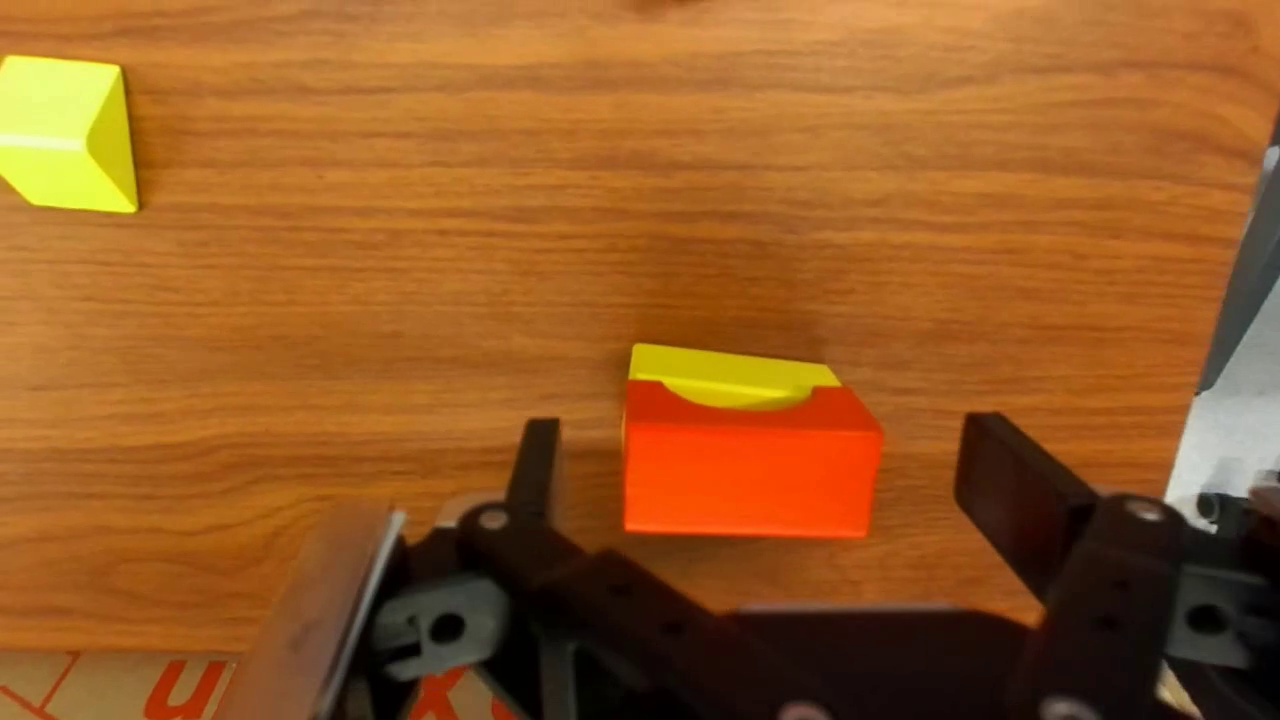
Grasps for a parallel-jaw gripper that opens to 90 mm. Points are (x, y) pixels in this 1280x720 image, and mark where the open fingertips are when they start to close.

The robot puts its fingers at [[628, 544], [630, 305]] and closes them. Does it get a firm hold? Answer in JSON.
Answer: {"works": true}

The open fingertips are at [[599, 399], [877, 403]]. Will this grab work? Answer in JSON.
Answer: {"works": true}

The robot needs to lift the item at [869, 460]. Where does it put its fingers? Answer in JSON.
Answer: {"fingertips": [[614, 505], [861, 346]]}

